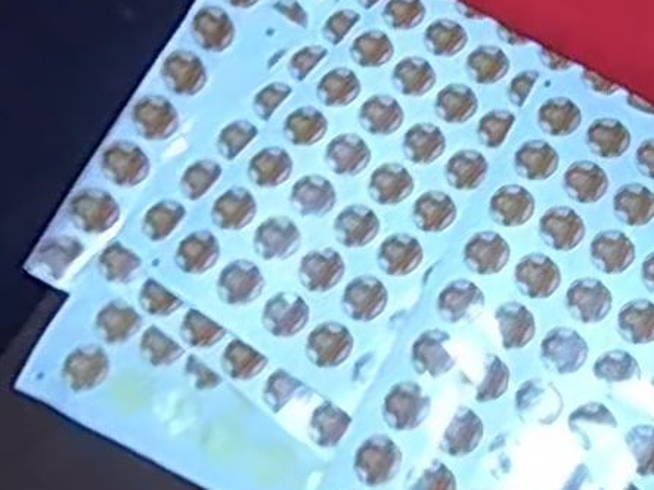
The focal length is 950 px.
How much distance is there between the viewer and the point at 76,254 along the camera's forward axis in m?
0.751

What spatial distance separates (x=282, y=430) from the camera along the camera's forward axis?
662 millimetres

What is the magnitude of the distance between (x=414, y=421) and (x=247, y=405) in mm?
114

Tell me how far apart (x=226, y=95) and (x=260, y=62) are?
3.6 cm

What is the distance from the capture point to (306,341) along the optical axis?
67.7cm

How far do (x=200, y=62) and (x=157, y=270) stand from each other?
158 mm

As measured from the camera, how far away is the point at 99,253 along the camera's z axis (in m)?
0.744

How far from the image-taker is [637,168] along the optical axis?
2.141ft

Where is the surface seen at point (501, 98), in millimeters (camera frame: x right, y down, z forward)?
(128, -109, 704)

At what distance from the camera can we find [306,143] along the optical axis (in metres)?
0.724

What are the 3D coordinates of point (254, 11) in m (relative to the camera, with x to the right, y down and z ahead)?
(-0.047, -0.175, 0.770)

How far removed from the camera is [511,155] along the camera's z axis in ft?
2.239

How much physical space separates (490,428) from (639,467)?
3.94 inches

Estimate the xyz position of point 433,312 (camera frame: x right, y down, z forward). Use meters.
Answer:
(0.073, 0.045, 0.654)

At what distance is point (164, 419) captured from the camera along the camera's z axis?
681 mm

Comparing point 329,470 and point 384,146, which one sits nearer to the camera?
point 329,470

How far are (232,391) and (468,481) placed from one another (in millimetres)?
173

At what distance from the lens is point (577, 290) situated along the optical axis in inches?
24.93

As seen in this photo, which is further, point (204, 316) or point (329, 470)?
point (204, 316)

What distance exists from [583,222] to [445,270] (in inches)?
4.03
